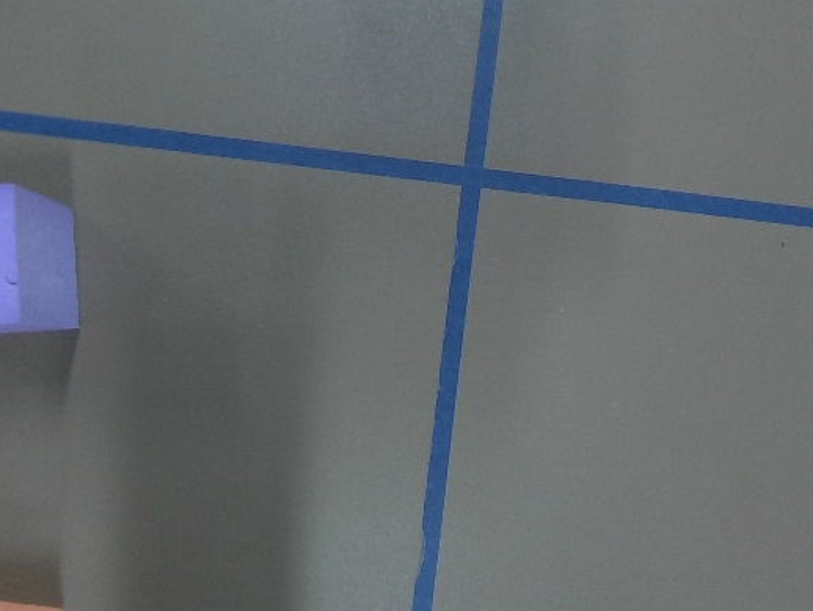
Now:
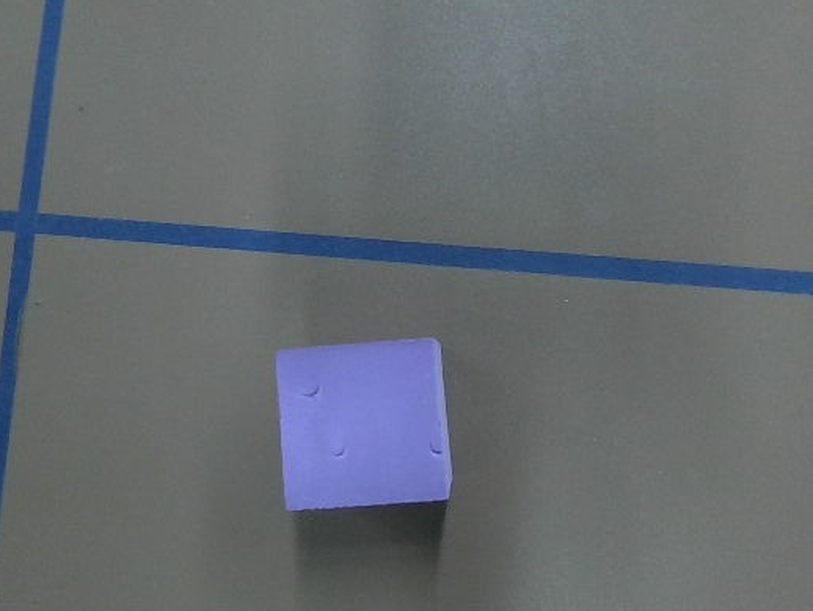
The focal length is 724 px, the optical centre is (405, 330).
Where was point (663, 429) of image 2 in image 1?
[265, 289]
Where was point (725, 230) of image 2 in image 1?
[326, 119]
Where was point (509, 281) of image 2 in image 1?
[137, 156]
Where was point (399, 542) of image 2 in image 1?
[30, 384]
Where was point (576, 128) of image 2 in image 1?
[203, 22]
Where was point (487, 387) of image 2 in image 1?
[114, 249]
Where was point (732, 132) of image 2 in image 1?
[336, 34]
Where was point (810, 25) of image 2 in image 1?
out of view
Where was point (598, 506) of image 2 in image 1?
[207, 354]
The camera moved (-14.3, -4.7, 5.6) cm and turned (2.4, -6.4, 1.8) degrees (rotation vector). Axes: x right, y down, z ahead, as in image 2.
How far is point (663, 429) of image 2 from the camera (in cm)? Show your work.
Match in image 1: (265, 289)
Lens distortion: small
Corrected for the turn = (265, 289) rotated by (-2.4, 6.4, -1.8) degrees = (347, 323)
Disparity in x = 347 − 663 = -316 px
Pixels from centre = 347 − 405 = -58 px
Depth = (focal length × move right − pixels from centre × move ahead) / disparity = (724 × (-14.3) − (-58) × 5.6) / (-316) = (-10353.2 − (-324.8)) / (-316) = -10028.4 / (-316) = 31.7 cm
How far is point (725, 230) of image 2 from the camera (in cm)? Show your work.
Match in image 1: (326, 119)
Lens distortion: small
Corrected for the turn = (326, 119) rotated by (-2.4, 6.4, -1.8) degrees = (402, 154)
Disparity in x = 402 − 725 = -323 px
Pixels from centre = 402 − 405 = -3 px
Depth = (focal length × move right − pixels from centre × move ahead) / disparity = (724 × (-14.3) − (-3) × 5.6) / (-323) = (-10353.2 − (-16.8)) / (-323) = -10336.4 / (-323) = 32.0 cm
